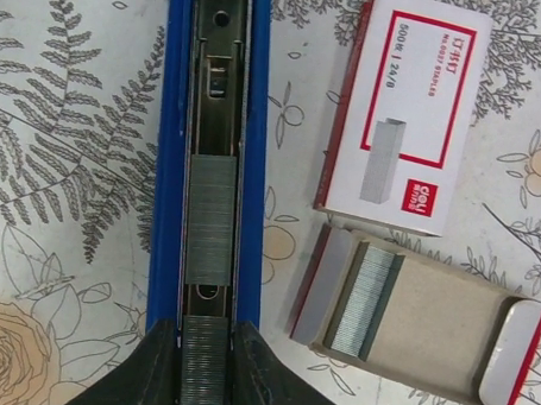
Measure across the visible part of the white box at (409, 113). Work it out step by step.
Physical span ~ 4.0 cm
Edge pixels: (342, 97), (466, 128)
Span in pixels = sqrt((466 - 342)**2 + (128 - 97)**2) = 128 px
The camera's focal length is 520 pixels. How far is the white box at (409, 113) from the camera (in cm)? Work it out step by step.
Depth = focal length * physical span / span in pixels = 520 * 4.0 / 128 = 16.2 cm
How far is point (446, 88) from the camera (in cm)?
15.5
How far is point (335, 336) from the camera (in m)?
0.167
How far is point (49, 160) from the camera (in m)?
0.163
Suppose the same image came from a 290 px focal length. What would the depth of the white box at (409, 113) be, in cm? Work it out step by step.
Depth = focal length * physical span / span in pixels = 290 * 4.0 / 128 = 9.1 cm
